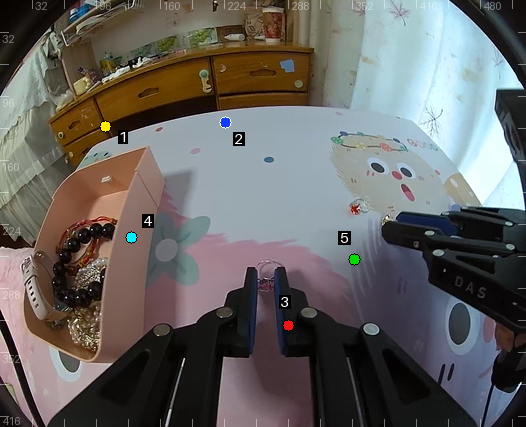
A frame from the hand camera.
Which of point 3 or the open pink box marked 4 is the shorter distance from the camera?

Point 3.

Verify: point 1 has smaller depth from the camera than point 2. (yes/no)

No.

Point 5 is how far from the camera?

14.3 cm.

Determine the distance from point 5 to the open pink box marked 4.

16.6 cm.

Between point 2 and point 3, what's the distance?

27.5 cm.

